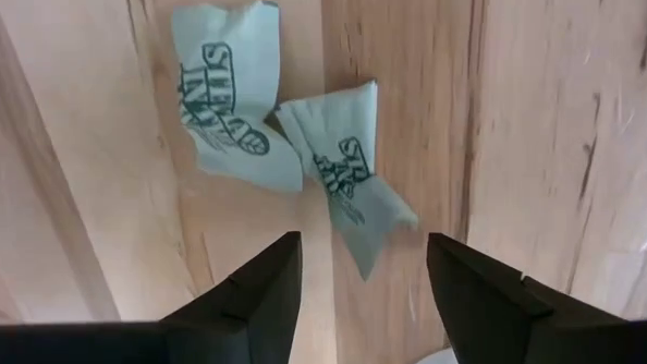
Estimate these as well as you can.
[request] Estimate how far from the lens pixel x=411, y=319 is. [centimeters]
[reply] 12.3 cm
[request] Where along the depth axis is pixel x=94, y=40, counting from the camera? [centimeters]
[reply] 9.7 cm
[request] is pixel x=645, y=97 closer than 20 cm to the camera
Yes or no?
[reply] yes
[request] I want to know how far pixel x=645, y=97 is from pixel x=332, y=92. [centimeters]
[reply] 7.8 cm
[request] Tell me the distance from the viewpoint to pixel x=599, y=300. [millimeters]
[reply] 110 mm
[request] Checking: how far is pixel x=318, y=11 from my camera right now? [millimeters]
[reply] 87 mm
